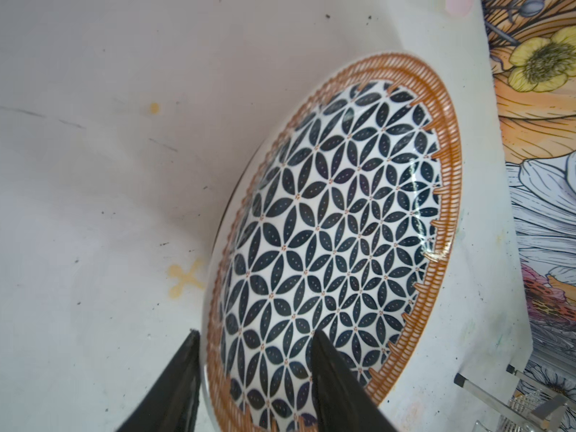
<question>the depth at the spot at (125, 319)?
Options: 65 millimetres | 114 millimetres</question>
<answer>114 millimetres</answer>
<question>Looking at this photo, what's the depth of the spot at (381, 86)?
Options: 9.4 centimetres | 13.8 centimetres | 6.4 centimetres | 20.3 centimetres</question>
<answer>13.8 centimetres</answer>
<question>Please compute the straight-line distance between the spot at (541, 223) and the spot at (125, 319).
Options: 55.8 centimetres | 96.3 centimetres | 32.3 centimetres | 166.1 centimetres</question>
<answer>55.8 centimetres</answer>
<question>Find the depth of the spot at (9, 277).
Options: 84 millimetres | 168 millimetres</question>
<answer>84 millimetres</answer>
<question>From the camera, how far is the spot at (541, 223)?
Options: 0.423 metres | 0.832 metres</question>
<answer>0.423 metres</answer>
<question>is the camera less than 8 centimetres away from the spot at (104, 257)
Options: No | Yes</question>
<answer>No</answer>
